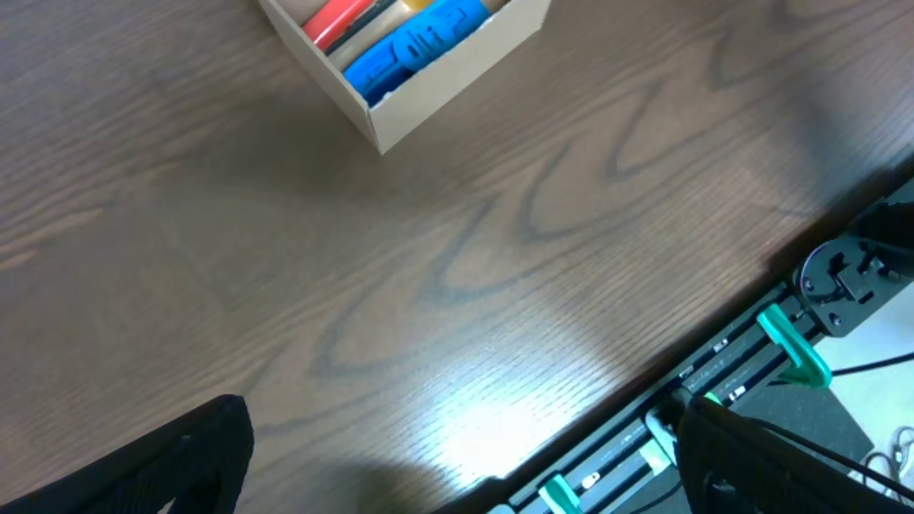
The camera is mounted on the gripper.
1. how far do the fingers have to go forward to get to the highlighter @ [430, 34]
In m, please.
0.363 metres from the fingertips.
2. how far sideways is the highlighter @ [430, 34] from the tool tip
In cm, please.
For the highlighter @ [430, 34]: 2.6 centimetres left.
